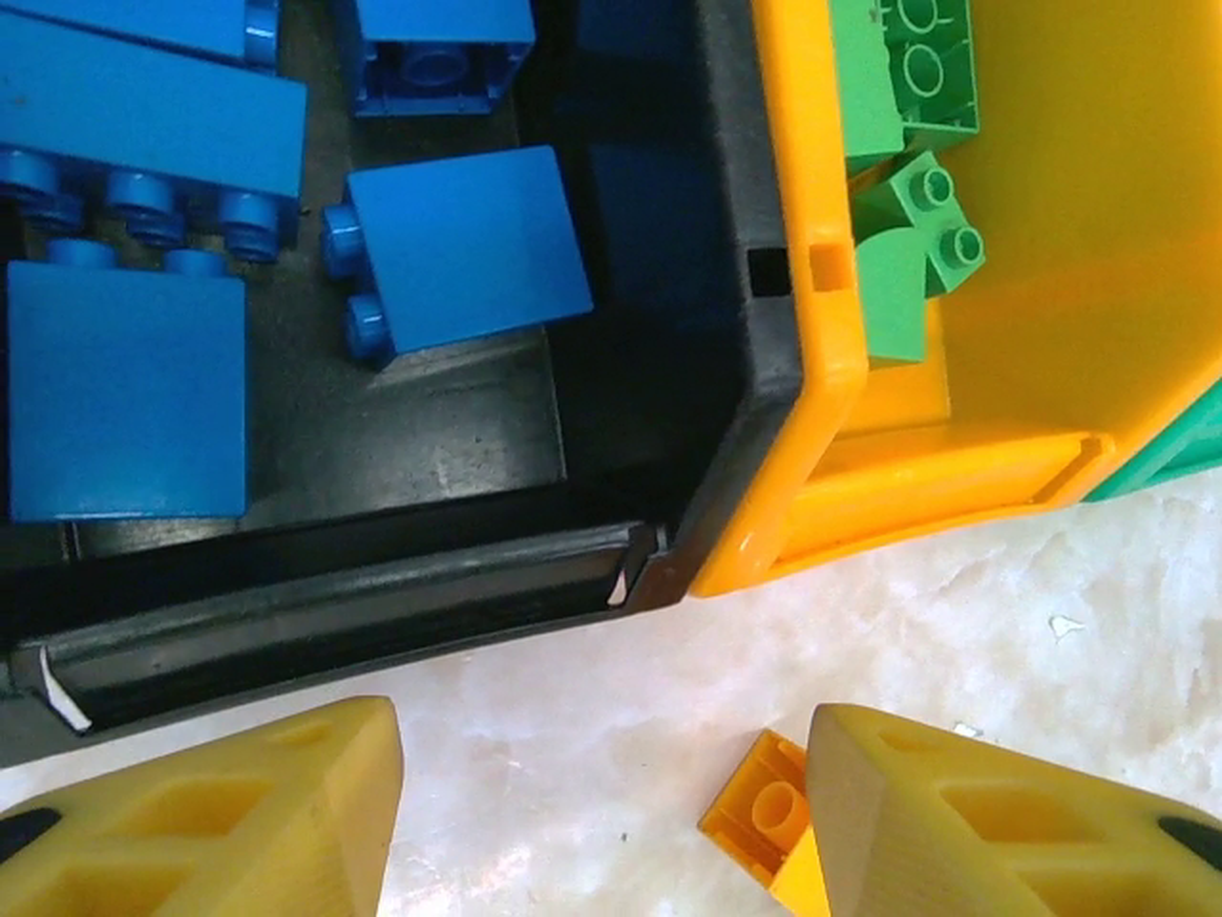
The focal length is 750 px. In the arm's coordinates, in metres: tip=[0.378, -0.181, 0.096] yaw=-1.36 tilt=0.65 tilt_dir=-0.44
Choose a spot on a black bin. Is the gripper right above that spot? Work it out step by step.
Black bin: at (344, 612)
Going straight down, the gripper lands at: (493, 662)
Offset right in the image ≈ -0.027 m
Offset up in the image ≈ 0.012 m
Image right, in the arm's axes = (cos(yaw), sin(yaw)) = (cos(-1.36), sin(-1.36)) = (0.209, -0.978)
Image up, in the arm's axes = (-sin(yaw), cos(yaw)) = (0.978, 0.209)
Move = offset right * image right + offset up * image up = -0.027 * (0.209, -0.978) + 0.012 * (0.978, 0.209) = (0.006, 0.029) m
New position = tip + move = (0.378, -0.181) + (0.006, 0.029) = (0.384, -0.152) m
Length of the move = sqrt(0.006^2 + 0.029^2) = 0.030 m
Lined up (within 0.02 m)? 0.030 >= 0.02, so no
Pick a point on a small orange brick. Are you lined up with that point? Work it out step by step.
Small orange brick: at (764, 812)
Going straight down, the gripper lands at: (493, 662)
Offset right in the image ≈ 0.073 m
Offset up in the image ≈ -0.045 m
Image right, in the arm's axes = (cos(yaw), sin(yaw)) = (cos(-1.36), sin(-1.36)) = (0.209, -0.978)
Image up, in the arm's axes = (-sin(yaw), cos(yaw)) = (0.978, 0.209)
Move = offset right * image right + offset up * image up = 0.073 * (0.209, -0.978) + (-0.045) * (0.978, 0.209) = (-0.029, -0.081) m
New position = tip + move = (0.378, -0.181) + (-0.029, -0.081) = (0.349, -0.262) m
Length of the move = sqrt((-0.029)^2 + (-0.081)^2) = 0.086 m
Lined up (within 0.02 m)? 0.086 >= 0.02, so no
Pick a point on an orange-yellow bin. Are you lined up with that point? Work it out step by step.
Orange-yellow bin: at (1070, 287)
Going straight down, the gripper lands at: (493, 662)
Offset right in the image ≈ 0.141 m
Offset up in the image ≈ 0.082 m
Image right, in the arm's axes = (cos(yaw), sin(yaw)) = (cos(-1.36), sin(-1.36)) = (0.209, -0.978)
Image up, in the arm's axes = (-sin(yaw), cos(yaw)) = (0.978, 0.209)
Move = offset right * image right + offset up * image up = 0.141 * (0.209, -0.978) + 0.082 * (0.978, 0.209) = (0.110, -0.121) m
New position = tip + move = (0.378, -0.181) + (0.110, -0.121) = (0.488, -0.302) m
Length of the move = sqrt(0.110^2 + (-0.121)^2) = 0.164 m
Lined up (within 0.02 m)? 0.164 >= 0.02, so no
